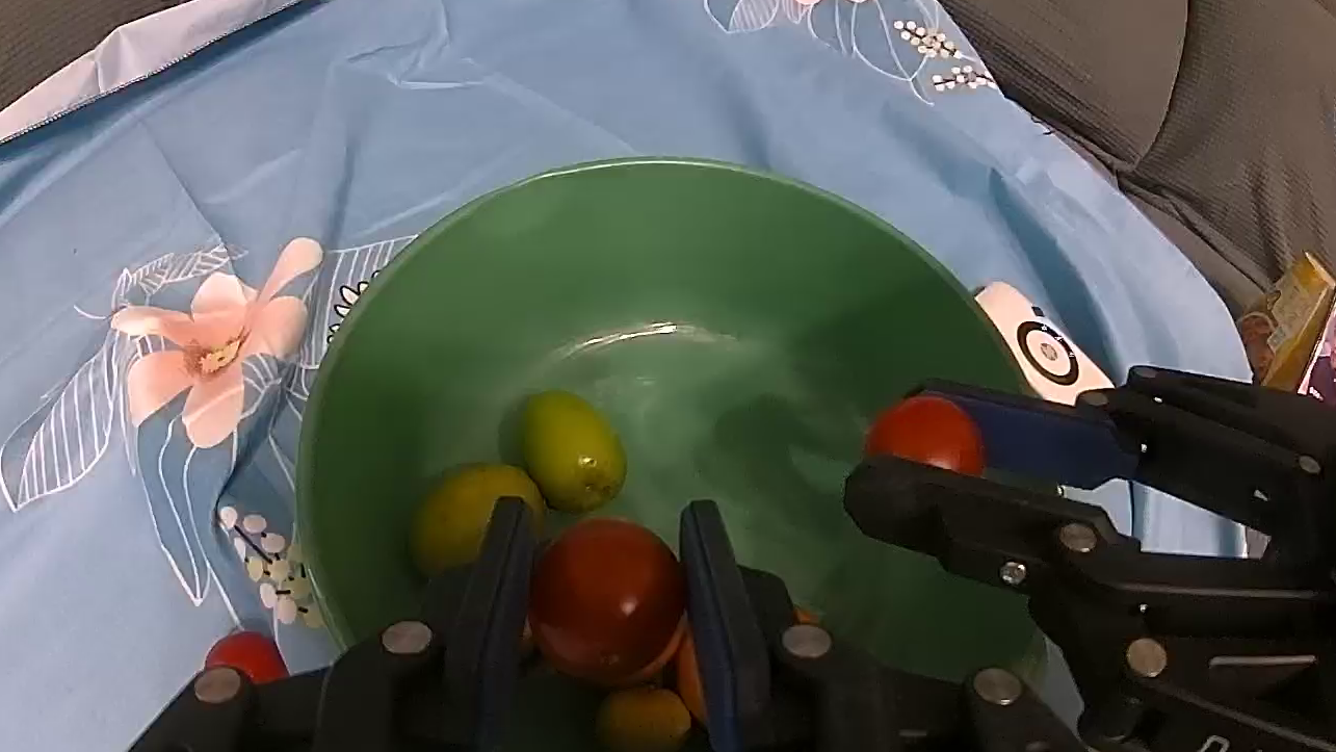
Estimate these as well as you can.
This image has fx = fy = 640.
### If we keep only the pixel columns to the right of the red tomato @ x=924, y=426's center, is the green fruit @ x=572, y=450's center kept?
No

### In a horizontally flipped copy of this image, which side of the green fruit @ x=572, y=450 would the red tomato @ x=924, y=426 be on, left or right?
Left

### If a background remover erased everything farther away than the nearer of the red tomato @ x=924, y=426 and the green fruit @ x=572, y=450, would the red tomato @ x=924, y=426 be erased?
No

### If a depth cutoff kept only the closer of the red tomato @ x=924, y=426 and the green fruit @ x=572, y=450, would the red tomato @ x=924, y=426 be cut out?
No

